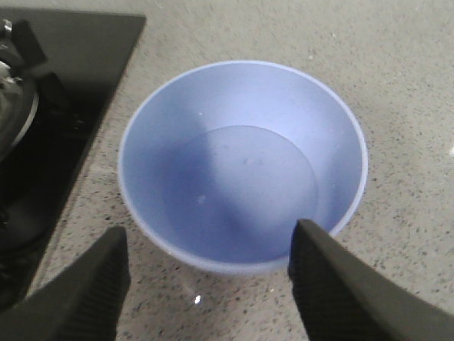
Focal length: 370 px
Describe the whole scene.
An empty, smooth blue bowl sits on a speckled grey-brown countertop. A black surface with a shiny metal item on it is at the left edge. Two dark, blurry gripper fingers reach in from the bottom corners.
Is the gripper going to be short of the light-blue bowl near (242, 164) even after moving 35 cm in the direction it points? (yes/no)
No.
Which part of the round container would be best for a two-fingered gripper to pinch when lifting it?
Its rim or side wall
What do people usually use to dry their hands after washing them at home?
A towel
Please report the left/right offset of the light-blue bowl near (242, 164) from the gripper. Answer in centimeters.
2.6 cm to the right.
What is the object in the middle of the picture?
An empty blue bowl
